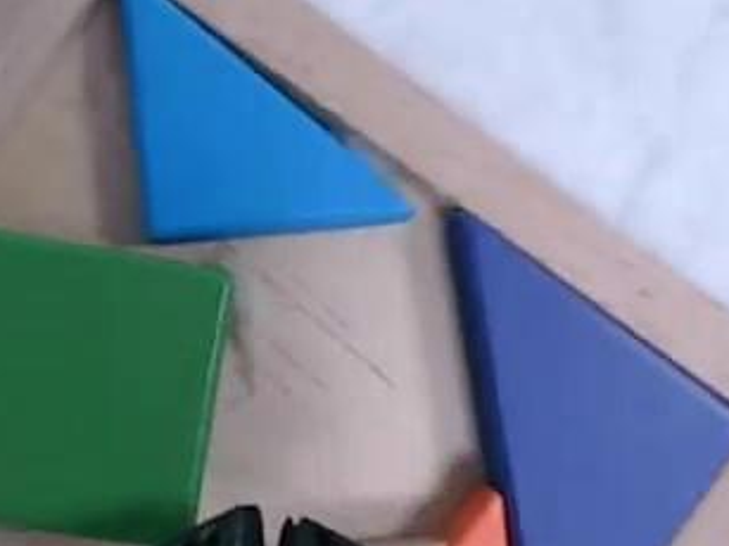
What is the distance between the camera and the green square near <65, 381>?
roughly 134 mm
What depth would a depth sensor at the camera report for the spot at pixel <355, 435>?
roughly 146 mm
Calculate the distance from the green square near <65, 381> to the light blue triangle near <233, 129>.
roughly 39 mm
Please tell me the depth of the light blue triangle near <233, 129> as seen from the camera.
roughly 142 mm
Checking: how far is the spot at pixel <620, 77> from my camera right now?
roughly 157 mm
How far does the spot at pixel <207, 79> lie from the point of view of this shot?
roughly 142 mm
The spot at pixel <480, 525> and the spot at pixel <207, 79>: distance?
roughly 68 mm
